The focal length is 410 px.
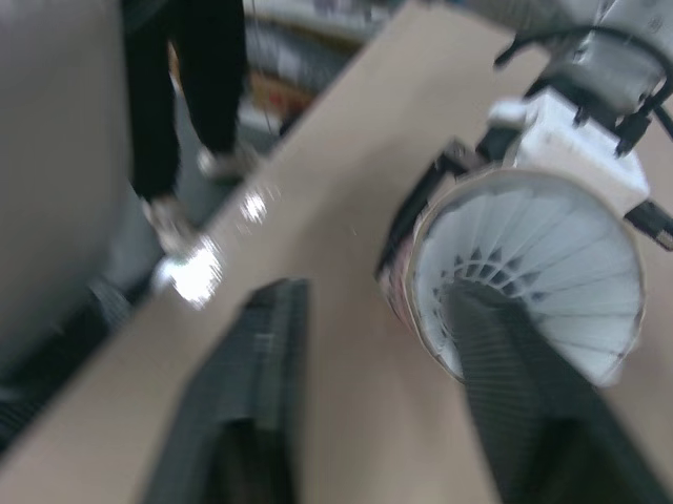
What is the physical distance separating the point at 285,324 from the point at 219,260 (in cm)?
18.3

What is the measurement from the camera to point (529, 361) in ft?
0.212

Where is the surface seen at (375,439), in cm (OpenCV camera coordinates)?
(1.8, 9.3, 20.4)

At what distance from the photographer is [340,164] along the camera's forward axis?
1.015 feet

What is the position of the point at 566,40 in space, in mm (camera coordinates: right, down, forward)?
(109, -102, 196)

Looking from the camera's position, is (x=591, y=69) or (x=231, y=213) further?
(x=231, y=213)

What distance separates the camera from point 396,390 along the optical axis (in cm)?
21.9

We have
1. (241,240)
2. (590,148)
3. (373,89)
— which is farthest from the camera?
(373,89)

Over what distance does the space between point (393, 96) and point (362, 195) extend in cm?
13.3

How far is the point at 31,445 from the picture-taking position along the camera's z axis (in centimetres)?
17.6

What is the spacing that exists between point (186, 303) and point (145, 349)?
0.102ft

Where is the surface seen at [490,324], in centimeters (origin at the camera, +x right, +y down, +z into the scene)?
(2.7, 1.3, 7.5)

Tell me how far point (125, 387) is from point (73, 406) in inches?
0.88

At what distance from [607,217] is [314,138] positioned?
0.732ft

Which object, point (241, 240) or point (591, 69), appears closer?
point (591, 69)

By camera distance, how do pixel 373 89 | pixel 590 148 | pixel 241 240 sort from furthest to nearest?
1. pixel 373 89
2. pixel 241 240
3. pixel 590 148

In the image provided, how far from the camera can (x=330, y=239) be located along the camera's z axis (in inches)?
10.58

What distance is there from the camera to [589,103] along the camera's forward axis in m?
0.180

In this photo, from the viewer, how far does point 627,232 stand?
14.3cm

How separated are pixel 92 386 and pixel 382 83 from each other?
1.084 feet

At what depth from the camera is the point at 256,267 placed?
247mm

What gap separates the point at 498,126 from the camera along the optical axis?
18.8cm
